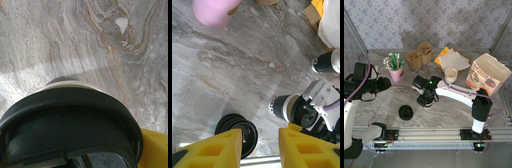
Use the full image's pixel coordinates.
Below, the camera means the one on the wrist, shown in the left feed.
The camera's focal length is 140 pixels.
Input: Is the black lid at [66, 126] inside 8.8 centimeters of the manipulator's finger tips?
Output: Yes
